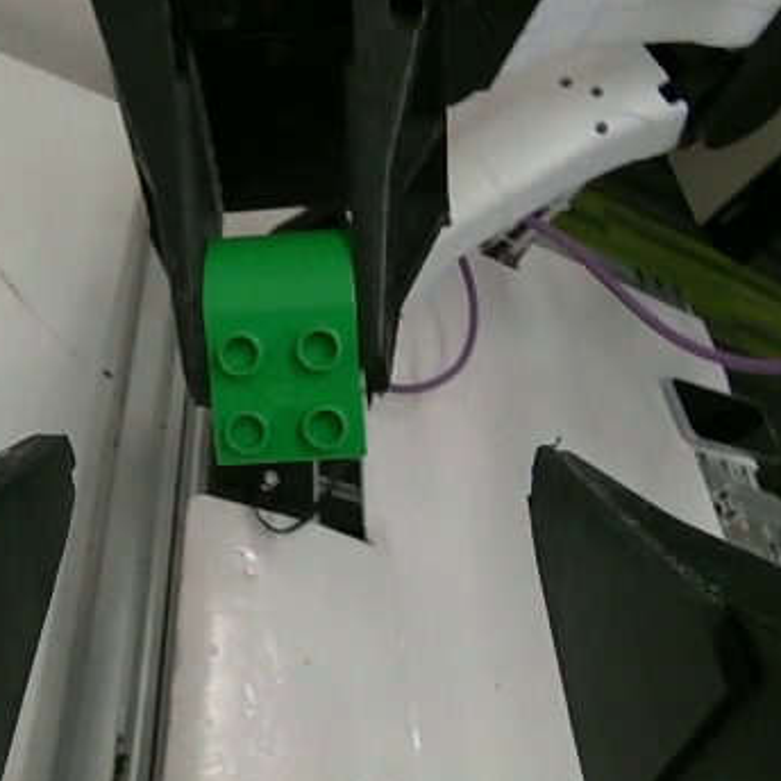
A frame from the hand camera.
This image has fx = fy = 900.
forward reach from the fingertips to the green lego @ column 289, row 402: 2.8 cm
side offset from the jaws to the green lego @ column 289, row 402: left: 0.3 cm
